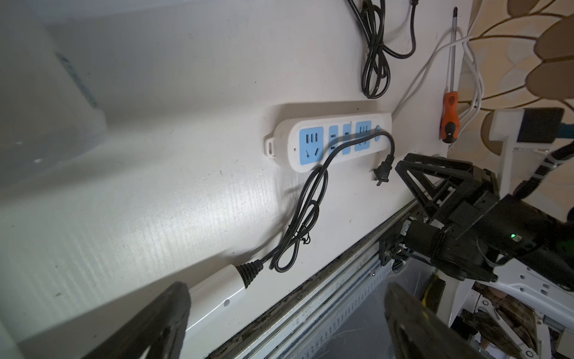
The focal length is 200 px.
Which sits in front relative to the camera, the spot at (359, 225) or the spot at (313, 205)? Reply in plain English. Closer: the spot at (313, 205)
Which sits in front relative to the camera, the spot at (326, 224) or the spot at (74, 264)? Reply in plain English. Closer: the spot at (74, 264)
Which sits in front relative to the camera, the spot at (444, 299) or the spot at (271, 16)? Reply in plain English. Closer: the spot at (271, 16)
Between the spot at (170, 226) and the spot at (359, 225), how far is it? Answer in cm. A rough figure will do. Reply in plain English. Around 30 centimetres.
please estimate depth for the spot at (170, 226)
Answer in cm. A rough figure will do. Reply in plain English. I'd estimate 17 centimetres.
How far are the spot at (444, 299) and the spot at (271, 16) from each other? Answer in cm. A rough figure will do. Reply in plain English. Straight line: 94 centimetres.
